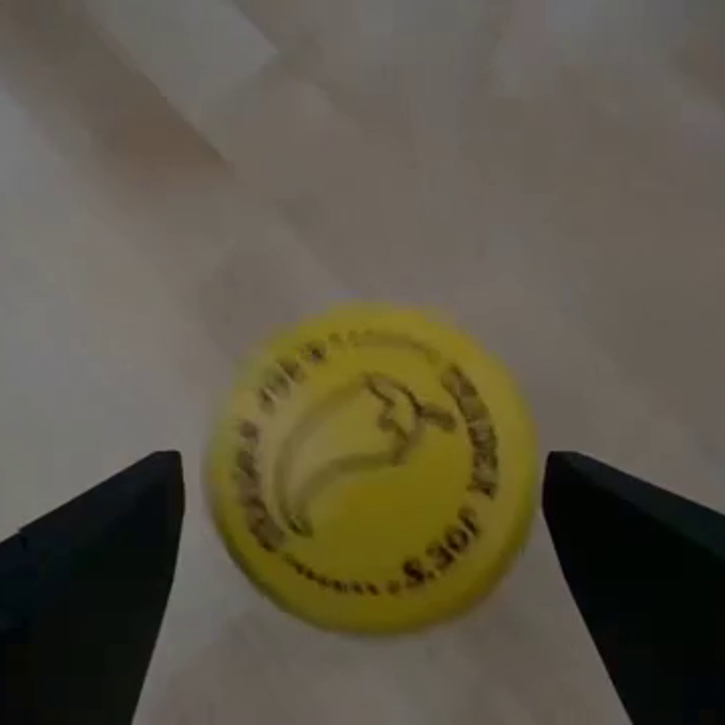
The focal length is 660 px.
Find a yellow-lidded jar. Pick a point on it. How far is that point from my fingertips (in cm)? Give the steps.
Where the fingertips would meet: at (365, 478), depth ~ 10.9 cm
Yellow-lidded jar: at (375, 468), depth ~ 8.9 cm
Forward = object depth - fingertip depth = 8.9 - 10.9 = -2.0 cm
Right of the fingertips ~ -0.1 cm
Down from the fingertips ~ -0.5 cm
Distance = sqrt(forward**2 + right**2 + down**2) = sqrt((-2.0)**2 + (-0.1)**2 + (-0.5)**2) = 2.1 cm
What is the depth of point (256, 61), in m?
0.25
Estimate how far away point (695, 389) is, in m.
0.19
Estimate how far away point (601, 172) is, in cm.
21.2
